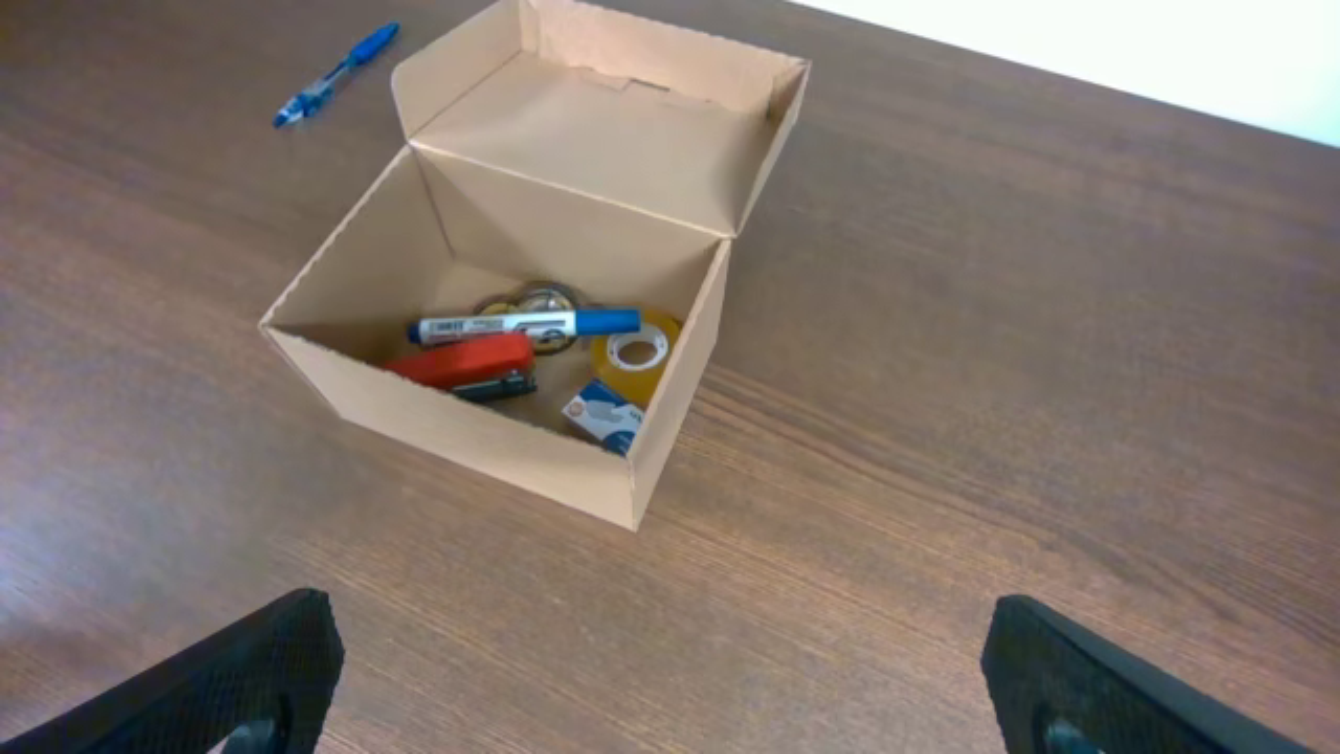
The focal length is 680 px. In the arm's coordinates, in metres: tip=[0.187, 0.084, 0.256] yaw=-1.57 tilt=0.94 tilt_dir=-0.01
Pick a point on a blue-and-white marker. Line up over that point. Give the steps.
Blue-and-white marker: at (524, 325)
Going straight down, the gripper lands at: (655, 719)
Gap right in the image ≈ -0.081 m
Gap up in the image ≈ 0.206 m
Image right, in the arm's axes = (cos(yaw), sin(yaw)) = (cos(-1.57), sin(-1.57)) = (0.001, -1.000)
Image up, in the arm's axes = (-sin(yaw), cos(yaw)) = (1.000, 0.001)
Move = gap right * image right + gap up * image up = -0.081 * (0.001, -1.000) + 0.206 * (1.000, 0.001) = (0.206, 0.081) m
New position = tip + move = (0.187, 0.084) + (0.206, 0.081) = (0.393, 0.165) m
Distance to move = sqrt(0.206^2 + 0.081^2) = 0.221 m
Lined up already (within 0.02 m)? 0.221 >= 0.02, so no
